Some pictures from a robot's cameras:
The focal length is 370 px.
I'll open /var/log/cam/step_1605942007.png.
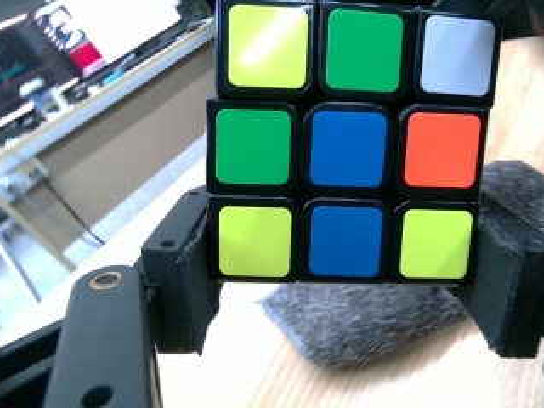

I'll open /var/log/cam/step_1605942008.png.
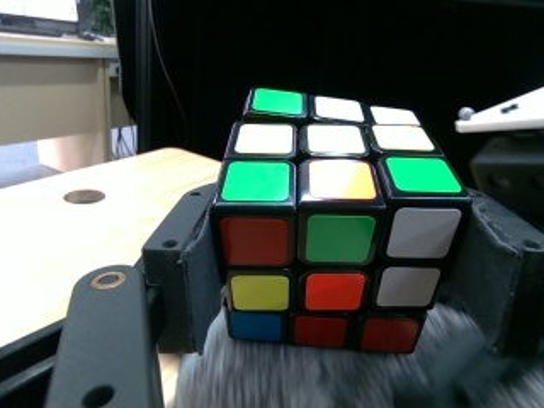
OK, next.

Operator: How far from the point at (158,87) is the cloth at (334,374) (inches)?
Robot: 61 in
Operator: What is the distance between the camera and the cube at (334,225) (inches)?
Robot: 3 in
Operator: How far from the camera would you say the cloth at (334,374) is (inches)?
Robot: 5 in
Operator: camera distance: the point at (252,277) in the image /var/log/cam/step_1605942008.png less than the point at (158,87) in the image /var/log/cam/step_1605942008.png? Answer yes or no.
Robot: yes
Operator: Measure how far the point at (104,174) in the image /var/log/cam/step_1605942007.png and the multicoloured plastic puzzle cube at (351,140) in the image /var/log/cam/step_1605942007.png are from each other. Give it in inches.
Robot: 64 in
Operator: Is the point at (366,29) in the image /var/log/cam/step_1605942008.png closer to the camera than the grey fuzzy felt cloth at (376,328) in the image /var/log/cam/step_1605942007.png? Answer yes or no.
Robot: no
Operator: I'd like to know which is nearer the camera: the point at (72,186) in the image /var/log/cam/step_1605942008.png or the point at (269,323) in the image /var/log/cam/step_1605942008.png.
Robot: the point at (269,323) in the image /var/log/cam/step_1605942008.png
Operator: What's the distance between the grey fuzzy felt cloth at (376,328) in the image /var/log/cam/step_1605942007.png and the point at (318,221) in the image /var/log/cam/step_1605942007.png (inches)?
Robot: 5 in
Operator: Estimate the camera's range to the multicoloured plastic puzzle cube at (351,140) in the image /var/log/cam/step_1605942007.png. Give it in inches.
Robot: 3 in
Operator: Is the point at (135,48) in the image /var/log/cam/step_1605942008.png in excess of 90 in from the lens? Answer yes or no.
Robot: no
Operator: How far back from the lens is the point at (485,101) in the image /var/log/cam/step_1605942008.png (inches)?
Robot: 40 in
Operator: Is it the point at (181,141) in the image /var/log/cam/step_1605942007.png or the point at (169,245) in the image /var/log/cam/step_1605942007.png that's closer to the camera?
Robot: the point at (169,245) in the image /var/log/cam/step_1605942007.png
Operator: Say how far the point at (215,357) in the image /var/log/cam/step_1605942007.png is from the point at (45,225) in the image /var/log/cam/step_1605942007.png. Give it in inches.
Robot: 55 in
